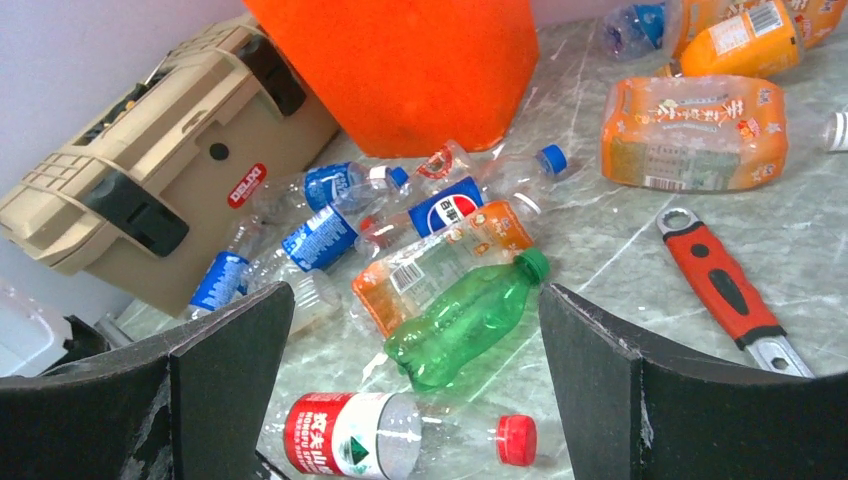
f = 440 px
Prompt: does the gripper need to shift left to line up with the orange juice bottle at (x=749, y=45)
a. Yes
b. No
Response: b

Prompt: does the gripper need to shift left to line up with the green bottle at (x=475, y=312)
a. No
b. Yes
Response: a

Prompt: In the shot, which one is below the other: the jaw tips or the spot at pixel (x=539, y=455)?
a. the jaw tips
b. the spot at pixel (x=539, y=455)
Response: b

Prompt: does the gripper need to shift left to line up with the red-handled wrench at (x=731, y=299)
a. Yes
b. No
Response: b

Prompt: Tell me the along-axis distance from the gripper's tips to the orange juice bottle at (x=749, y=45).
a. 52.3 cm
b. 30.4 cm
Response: b

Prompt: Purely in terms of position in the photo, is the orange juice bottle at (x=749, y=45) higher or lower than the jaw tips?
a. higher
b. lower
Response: a

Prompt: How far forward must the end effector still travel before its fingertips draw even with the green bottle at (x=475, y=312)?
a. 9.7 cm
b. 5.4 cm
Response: a

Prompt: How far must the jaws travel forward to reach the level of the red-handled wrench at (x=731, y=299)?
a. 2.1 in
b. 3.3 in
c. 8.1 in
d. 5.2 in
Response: b

